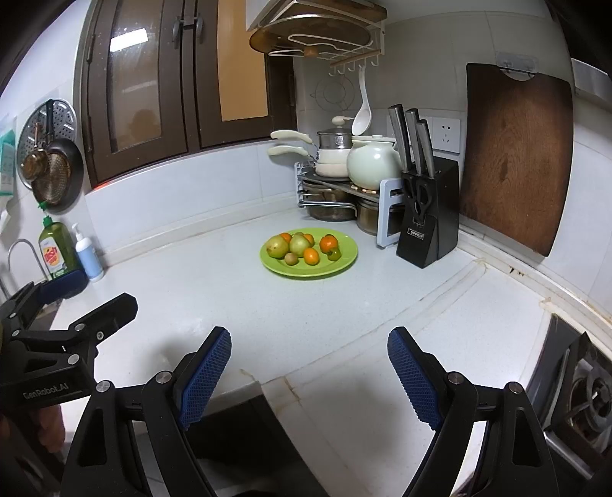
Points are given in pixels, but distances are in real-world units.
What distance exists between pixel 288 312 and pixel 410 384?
0.318 m

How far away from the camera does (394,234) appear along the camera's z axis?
558 millimetres

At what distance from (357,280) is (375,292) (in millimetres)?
49

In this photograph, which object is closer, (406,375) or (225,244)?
(406,375)

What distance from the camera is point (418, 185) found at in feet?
1.254

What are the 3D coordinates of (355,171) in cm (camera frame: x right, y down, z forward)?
(10.9, -21.8, 52.6)

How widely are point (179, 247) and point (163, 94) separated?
0.511 meters

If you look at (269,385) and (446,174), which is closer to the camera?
(269,385)

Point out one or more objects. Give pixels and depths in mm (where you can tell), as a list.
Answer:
- small green tomato [334,253]: 500 mm
- stove [585,390]

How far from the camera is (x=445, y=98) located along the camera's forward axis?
16.25 inches

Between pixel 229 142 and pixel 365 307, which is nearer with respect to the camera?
pixel 365 307

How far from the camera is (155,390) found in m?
0.063

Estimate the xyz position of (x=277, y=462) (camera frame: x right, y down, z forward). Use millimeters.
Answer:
(-36, 230, 196)

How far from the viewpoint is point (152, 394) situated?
61 millimetres

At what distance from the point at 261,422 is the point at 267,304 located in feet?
0.685

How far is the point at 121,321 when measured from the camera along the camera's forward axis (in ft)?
0.352

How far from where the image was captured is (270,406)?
9.66 inches

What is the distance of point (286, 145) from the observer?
0.671 metres
